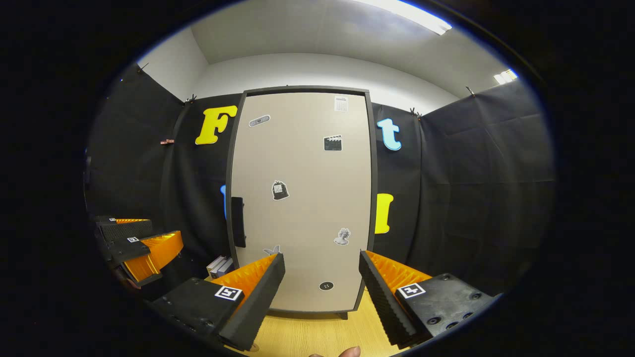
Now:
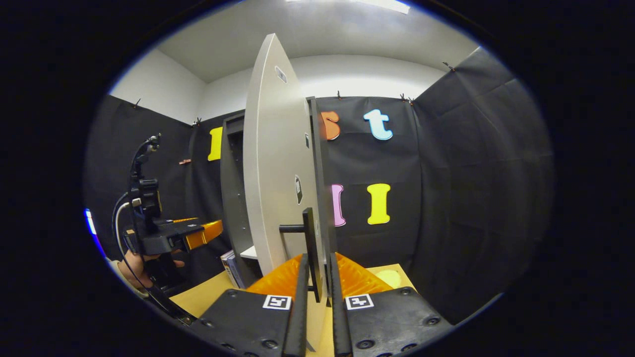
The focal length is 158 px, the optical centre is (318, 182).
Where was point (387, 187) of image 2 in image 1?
[390, 198]
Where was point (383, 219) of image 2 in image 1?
[383, 229]
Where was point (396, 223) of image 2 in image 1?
[393, 233]
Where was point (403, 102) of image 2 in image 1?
[411, 116]
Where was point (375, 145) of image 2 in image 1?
[383, 154]
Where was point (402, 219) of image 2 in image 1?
[398, 230]
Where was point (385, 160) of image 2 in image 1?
[390, 170]
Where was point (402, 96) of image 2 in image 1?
[412, 110]
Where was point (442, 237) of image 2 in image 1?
[436, 247]
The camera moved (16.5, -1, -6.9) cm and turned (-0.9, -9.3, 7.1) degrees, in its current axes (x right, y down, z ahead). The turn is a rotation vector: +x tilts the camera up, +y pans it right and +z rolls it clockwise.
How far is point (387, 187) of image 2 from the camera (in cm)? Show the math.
In image 1: (390, 198)
Lens distortion: small
With the camera's turn undone = (390, 198) rotated by (0.9, 9.3, -7.1) degrees = (425, 185)
Shift in x = 425 - 387 = 38 px
Pixels from centre = 425 - 318 = 107 px
Depth = (focal length * move right - pixels from centre * move ahead) / shift = (158 * 16.5 - 107 * (-6.9)) / 38 = (2607 - (-738.3)) / 38 = 3345.3 / 38 = 88.0 cm
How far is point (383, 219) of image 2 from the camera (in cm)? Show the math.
In image 1: (383, 229)
Lens distortion: too large to triangulate
Depth: about 87.3 cm
